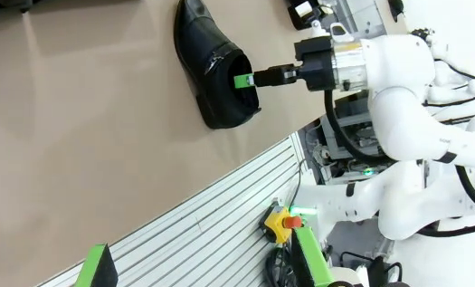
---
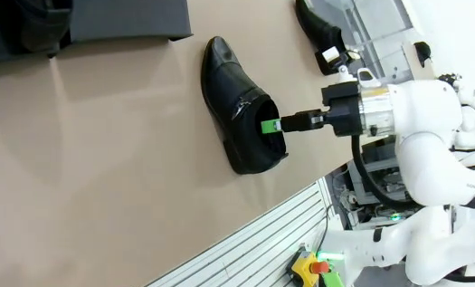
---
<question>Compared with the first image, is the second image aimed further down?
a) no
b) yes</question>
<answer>a) no</answer>
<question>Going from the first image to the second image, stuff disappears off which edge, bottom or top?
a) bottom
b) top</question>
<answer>a) bottom</answer>
